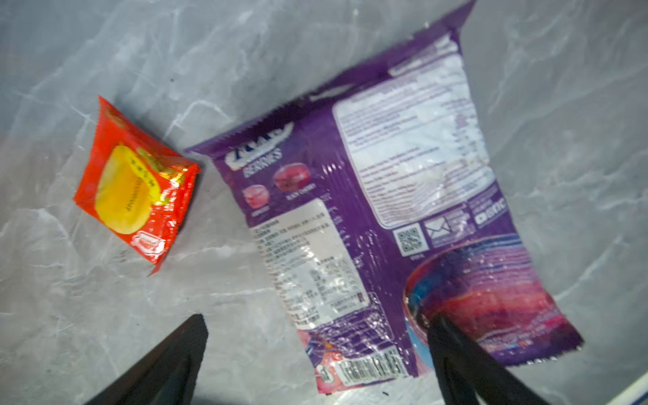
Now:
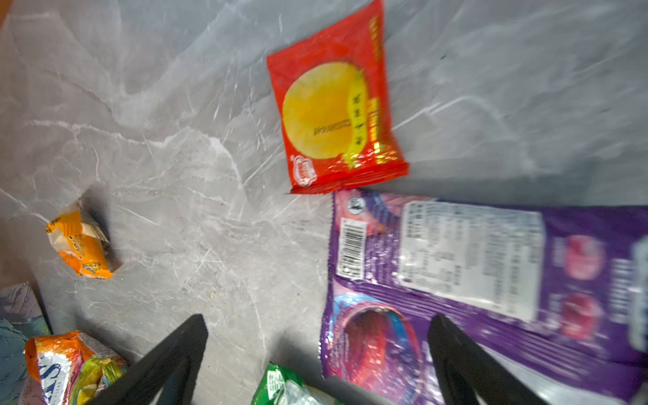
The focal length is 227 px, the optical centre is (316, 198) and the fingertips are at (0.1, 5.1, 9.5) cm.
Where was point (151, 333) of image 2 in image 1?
out of view
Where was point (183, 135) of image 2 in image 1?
[17, 217]
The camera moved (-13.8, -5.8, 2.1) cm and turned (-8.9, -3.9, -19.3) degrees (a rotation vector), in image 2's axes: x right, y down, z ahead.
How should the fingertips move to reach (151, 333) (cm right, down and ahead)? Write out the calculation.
In image 1: out of view, so can't triangulate
Estimated depth ~ 25.3 cm
Right of the camera ~ -18.5 cm
Down from the camera ~ 14.1 cm
From the fingertips = (right, down, depth) - fingertips = (-18.5, 14.1, 25.3) - (0.1, 5.1, 9.5) = (-18.6, 9.0, 15.8) cm
Would the fingertips close on that exact spot? no
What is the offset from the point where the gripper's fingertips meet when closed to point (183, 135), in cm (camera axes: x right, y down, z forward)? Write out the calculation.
In image 1: (17, 217)
Lens distortion: small
Without the rotation = (17, 217) rotated by (8.9, 3.9, 19.3) degrees = (63, 90)
Disparity in x = 63 - 183 = -120 px
Pixels from centre = 63 - 316 = -253 px
Depth = (focal length * move right - pixels from centre * move ahead) / disparity = (227 * (-13.8) - (-253) * 2.1) / (-120) = (-3132.6 - (-531.3)) / (-120) = -2601.3 / (-120) = 21.7 cm
Right of the camera ~ -12.7 cm
Down from the camera ~ -5.6 cm
From the fingertips = (right, down, depth) - fingertips = (-12.7, -5.6, 21.7) - (0.1, 5.1, 9.5) = (-12.8, -10.7, 12.2) cm
Would the fingertips close on that exact spot? no
